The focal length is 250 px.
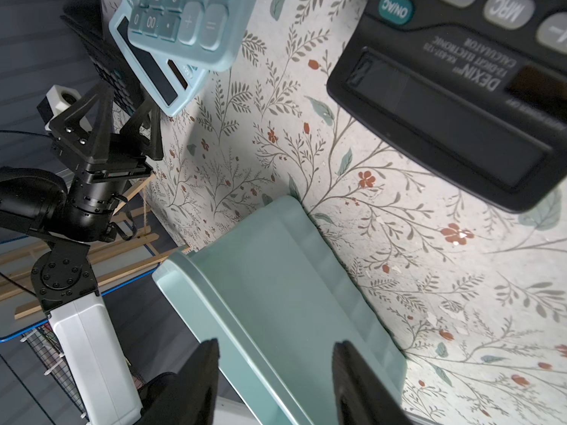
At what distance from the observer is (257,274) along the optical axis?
22.7 centimetres

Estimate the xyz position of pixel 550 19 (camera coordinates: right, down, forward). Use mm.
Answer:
(104, -70, 101)

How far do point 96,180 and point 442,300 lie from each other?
382mm

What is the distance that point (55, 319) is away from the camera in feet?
1.000

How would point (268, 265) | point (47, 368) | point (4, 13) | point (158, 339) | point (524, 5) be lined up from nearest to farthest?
point (524, 5) < point (268, 265) < point (4, 13) < point (47, 368) < point (158, 339)

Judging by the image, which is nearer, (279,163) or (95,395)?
(279,163)

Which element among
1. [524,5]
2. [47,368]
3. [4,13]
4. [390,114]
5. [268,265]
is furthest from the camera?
[47,368]

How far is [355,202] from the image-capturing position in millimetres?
242

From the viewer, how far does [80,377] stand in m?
0.317

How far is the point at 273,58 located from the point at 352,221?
0.158 metres

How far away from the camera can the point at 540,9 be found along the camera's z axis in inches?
4.03

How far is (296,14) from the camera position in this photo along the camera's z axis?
0.187m

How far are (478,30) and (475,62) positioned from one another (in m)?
0.012

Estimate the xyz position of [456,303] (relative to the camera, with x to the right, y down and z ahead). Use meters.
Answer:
(0.151, 0.074, 0.227)

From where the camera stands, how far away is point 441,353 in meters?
0.271

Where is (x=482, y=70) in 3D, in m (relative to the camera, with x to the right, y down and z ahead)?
(0.092, -0.061, 0.119)

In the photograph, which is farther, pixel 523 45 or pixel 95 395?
pixel 95 395

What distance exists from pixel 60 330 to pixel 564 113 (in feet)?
1.545

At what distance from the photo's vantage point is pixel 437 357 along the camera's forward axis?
0.278 metres

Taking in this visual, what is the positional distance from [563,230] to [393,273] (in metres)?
0.127

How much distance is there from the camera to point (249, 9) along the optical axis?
0.479ft

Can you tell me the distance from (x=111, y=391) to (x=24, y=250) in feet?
1.258

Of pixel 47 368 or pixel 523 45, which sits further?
pixel 47 368
